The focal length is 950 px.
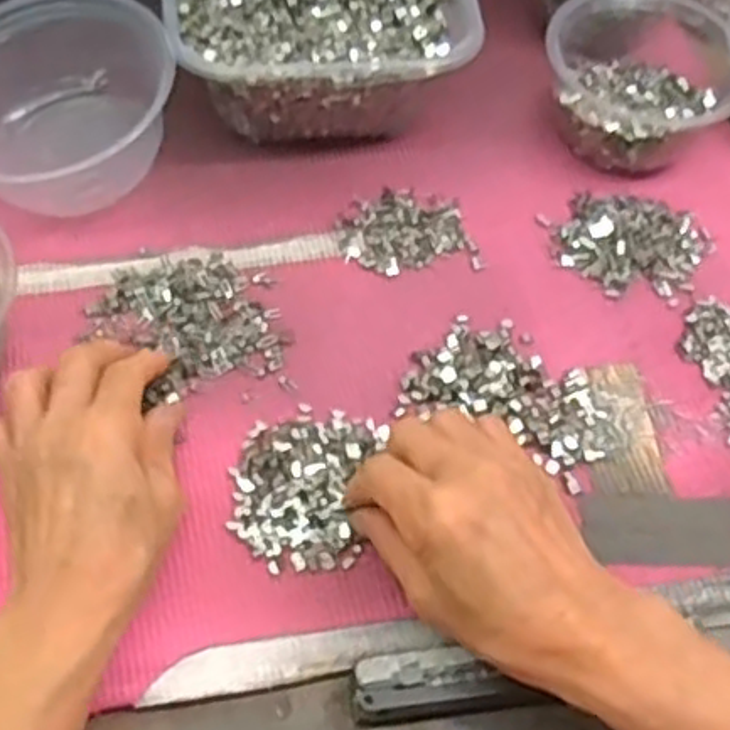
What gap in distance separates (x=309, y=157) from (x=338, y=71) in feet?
0.231

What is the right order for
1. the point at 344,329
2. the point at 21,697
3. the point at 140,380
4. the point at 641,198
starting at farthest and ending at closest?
1. the point at 641,198
2. the point at 344,329
3. the point at 140,380
4. the point at 21,697

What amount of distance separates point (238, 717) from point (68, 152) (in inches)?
12.95

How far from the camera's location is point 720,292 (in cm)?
52.6

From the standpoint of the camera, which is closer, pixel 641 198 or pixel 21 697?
pixel 21 697

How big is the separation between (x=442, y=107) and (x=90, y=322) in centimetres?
25.4

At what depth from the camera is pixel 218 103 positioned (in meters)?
0.548

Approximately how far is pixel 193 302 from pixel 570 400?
201 millimetres

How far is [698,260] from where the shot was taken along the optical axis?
53.6 centimetres

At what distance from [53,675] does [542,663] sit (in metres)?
0.180

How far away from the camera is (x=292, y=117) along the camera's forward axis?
1.753 feet

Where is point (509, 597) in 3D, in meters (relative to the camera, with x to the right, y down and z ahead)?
(0.054, 0.086, 0.352)

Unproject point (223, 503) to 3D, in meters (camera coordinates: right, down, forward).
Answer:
(-0.066, 0.064, 0.437)

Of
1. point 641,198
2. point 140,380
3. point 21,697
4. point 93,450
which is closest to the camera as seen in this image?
point 21,697

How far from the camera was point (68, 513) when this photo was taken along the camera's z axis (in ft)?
1.225

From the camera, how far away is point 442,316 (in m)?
0.505

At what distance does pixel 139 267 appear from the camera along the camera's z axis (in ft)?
1.657

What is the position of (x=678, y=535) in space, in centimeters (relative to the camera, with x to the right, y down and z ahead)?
(14.7, 8.0, 44.9)

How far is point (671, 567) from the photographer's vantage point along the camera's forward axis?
44.1cm

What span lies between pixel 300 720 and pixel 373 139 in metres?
0.334

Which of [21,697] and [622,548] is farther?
[622,548]

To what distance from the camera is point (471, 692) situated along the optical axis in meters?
0.384
